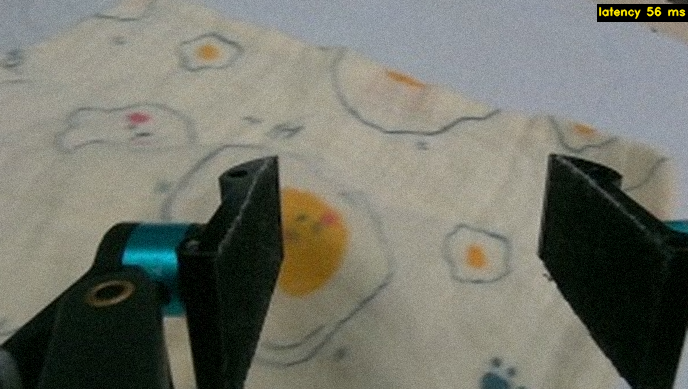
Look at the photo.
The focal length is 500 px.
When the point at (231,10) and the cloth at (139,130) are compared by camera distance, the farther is the point at (231,10).
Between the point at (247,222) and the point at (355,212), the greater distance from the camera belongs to the point at (355,212).
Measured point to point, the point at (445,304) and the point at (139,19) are 21.1 centimetres apart.
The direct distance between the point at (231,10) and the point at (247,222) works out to 21.8 centimetres.
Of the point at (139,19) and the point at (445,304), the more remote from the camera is the point at (139,19).
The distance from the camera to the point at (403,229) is 19.3 centimetres.
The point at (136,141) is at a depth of 21.3 centimetres.
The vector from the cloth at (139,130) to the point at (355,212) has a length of 10.2 centimetres.
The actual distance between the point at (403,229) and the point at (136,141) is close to 11.8 centimetres.
